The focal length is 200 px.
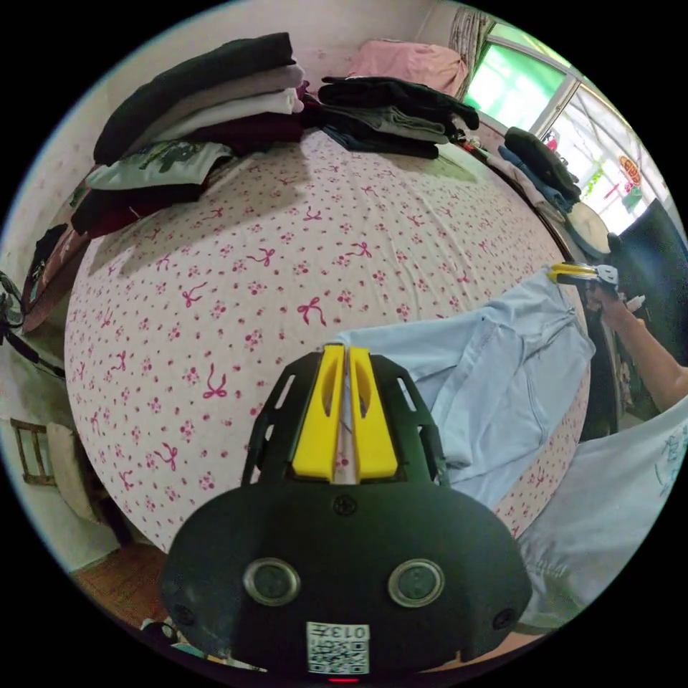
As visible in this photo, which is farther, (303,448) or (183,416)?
(183,416)

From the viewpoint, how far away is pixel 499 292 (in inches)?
9.02

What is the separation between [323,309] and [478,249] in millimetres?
261

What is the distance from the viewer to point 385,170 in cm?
27.8

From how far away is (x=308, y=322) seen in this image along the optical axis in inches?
7.01

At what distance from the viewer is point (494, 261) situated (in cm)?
24.8

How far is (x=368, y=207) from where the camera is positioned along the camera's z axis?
0.234 meters

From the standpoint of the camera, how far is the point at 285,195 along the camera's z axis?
0.732 feet

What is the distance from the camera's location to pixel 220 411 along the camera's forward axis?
0.480 feet

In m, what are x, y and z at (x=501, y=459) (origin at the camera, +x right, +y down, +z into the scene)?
(0.162, 0.113, 0.154)

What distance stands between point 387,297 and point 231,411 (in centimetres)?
17.9

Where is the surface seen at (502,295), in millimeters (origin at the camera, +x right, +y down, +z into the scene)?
(218, -76, 226)

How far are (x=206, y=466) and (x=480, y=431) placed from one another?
0.839 feet

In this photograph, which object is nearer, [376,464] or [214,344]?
[376,464]

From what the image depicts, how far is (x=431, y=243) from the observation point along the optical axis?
232mm

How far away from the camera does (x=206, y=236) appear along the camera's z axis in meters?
0.190

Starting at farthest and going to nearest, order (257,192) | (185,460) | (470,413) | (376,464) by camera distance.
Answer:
1. (257,192)
2. (470,413)
3. (185,460)
4. (376,464)

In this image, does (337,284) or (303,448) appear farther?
(337,284)

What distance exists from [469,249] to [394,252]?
134 mm

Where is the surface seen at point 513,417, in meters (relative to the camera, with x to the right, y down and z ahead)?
(0.185, 0.074, 0.169)

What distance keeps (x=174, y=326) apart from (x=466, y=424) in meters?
0.304

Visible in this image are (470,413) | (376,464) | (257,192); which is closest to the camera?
(376,464)

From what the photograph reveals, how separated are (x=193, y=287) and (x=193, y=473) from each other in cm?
18.2
